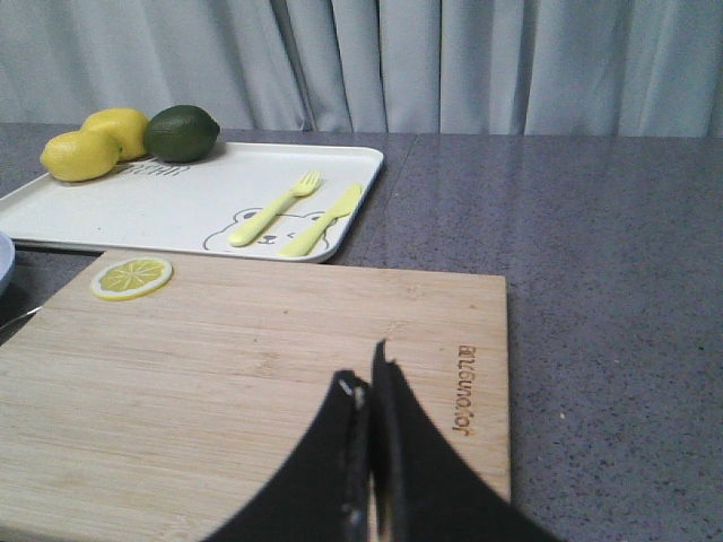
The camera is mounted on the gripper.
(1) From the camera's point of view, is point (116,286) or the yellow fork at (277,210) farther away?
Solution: yellow fork at (277,210)
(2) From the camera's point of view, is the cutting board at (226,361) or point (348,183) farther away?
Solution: point (348,183)
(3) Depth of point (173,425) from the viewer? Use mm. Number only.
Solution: 303
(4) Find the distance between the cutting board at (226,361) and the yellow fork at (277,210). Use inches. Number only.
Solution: 9.0
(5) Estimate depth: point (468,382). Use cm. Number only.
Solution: 31.6
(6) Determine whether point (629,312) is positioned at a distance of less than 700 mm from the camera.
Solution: Yep.
